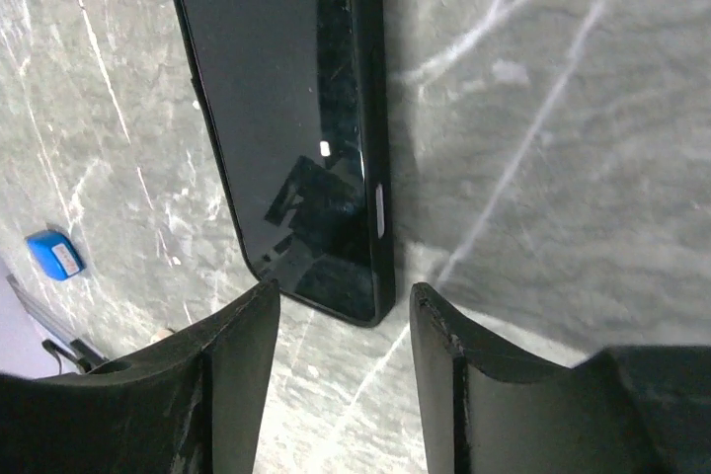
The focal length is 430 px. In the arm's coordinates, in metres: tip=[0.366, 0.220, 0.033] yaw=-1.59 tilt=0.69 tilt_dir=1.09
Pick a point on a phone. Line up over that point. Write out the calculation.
Phone: pixel (285, 56)
Spot straight below the gripper: (360, 276)
Offset right in the picture ≈ -0.025 m
Offset up in the picture ≈ 0.073 m
Picture right, in the arm's axes = (cos(yaw), sin(yaw)) = (cos(-1.59), sin(-1.59)) = (-0.019, -1.000)
Picture up, in the arm's axes = (-sin(yaw), cos(yaw)) = (1.000, -0.019)
Move = offset right × picture right + offset up × picture up = -0.025 × (-0.019, -1.000) + 0.073 × (1.000, -0.019) = (0.073, 0.024) m
Target = tip + move = (0.366, 0.220) + (0.073, 0.024) = (0.439, 0.244) m
Distance to move = √(0.073² + 0.024²) = 0.077 m
Lined up before moving (within 0.02 m)? 0.077 ≥ 0.02, so no
